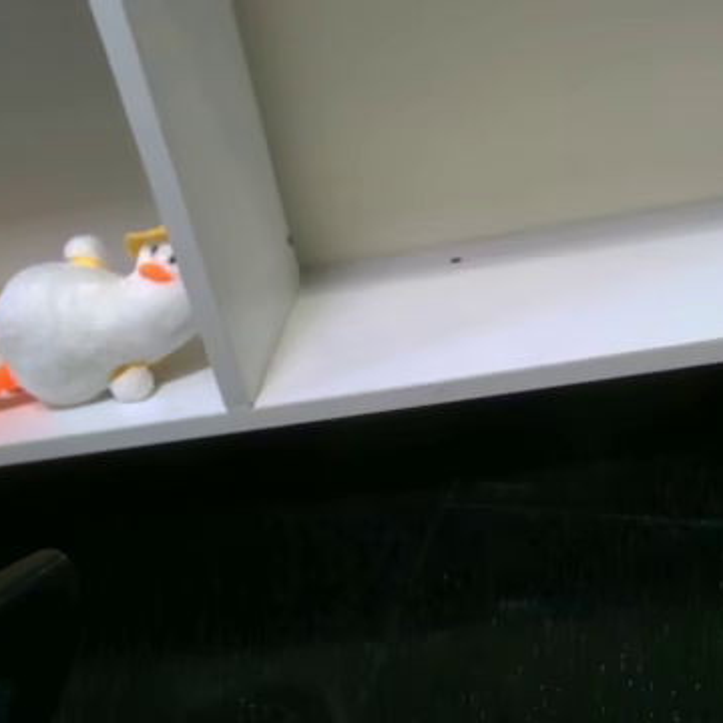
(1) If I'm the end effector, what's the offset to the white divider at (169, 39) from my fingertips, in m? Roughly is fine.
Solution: 0.10m to the left / 0.07m up / 0.24m forward
